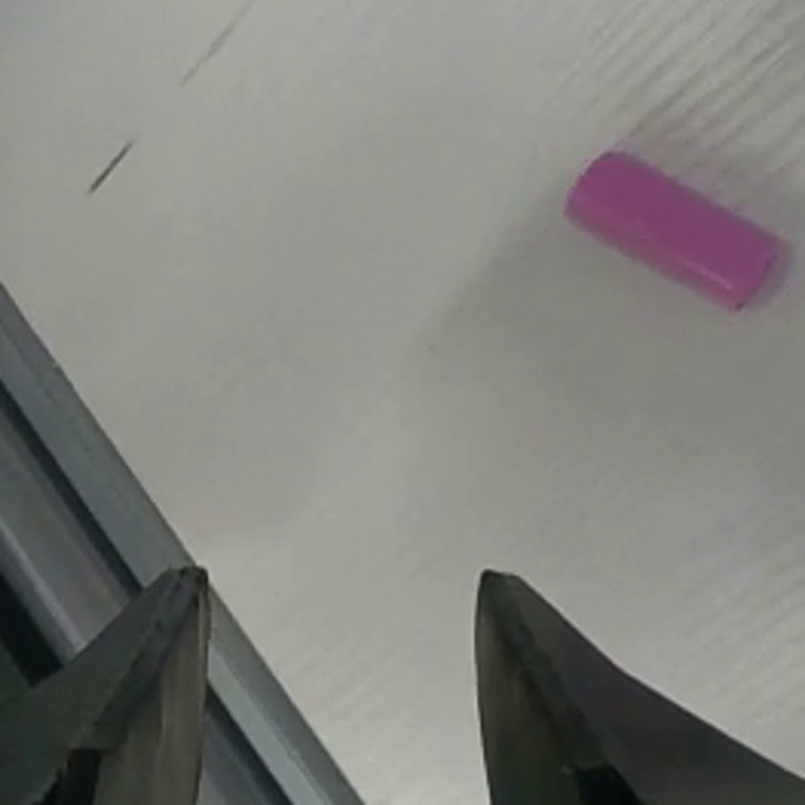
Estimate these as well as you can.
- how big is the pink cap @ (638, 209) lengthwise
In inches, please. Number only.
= 1.3
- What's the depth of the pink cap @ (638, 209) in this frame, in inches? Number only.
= 7.2
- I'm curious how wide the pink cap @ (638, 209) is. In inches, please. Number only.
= 0.5
